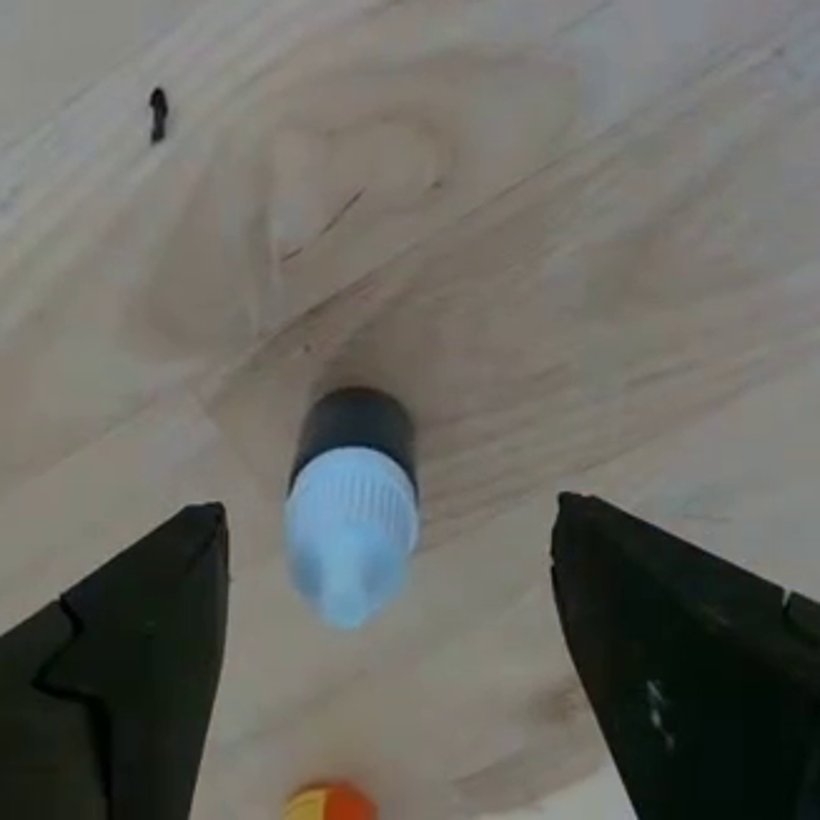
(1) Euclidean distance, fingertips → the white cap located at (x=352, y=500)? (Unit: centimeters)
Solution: 0.7 centimeters.
